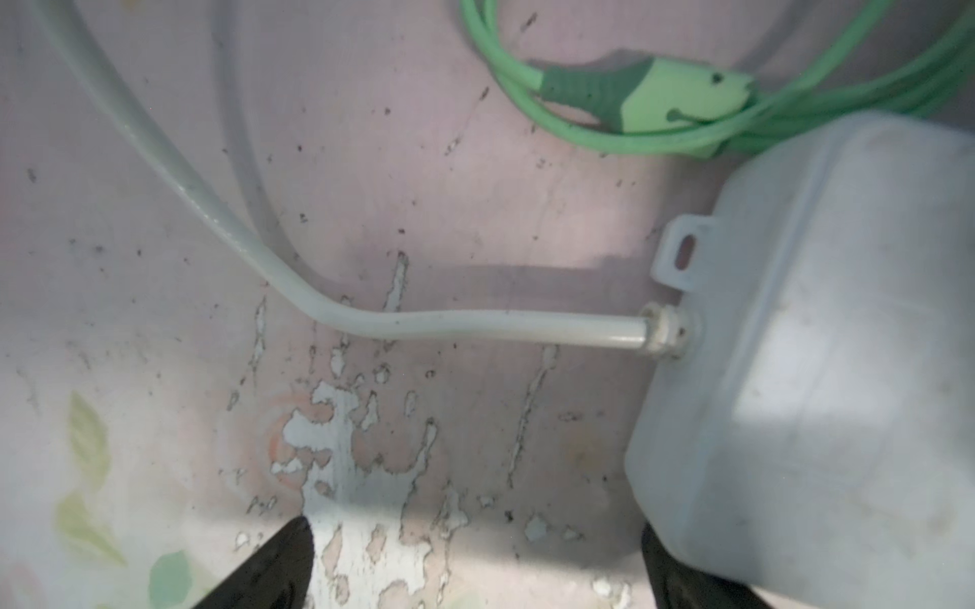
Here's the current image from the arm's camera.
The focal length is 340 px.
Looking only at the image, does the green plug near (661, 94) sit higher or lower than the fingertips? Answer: higher
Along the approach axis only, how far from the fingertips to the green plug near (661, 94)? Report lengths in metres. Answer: about 0.026 metres
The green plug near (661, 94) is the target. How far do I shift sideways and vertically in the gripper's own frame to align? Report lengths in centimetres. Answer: 4.2 centimetres to the right, then 9.8 centimetres up
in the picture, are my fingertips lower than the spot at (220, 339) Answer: yes
